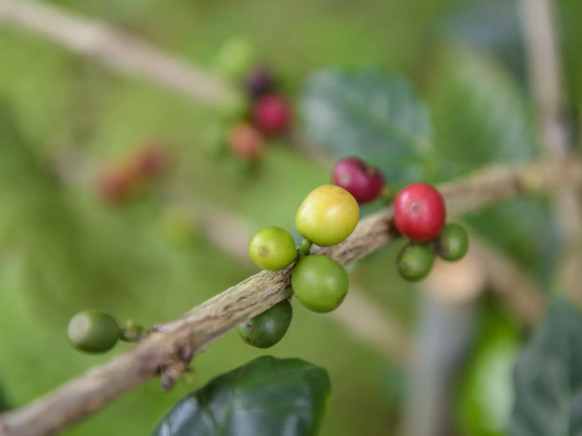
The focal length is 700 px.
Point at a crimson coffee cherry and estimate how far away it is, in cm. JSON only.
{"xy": [420, 212], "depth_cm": 16.7}
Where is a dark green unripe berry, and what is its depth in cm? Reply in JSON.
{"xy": [319, 283], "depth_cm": 14.5}
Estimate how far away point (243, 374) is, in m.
0.156
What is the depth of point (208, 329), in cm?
14.6
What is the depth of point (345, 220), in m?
0.151
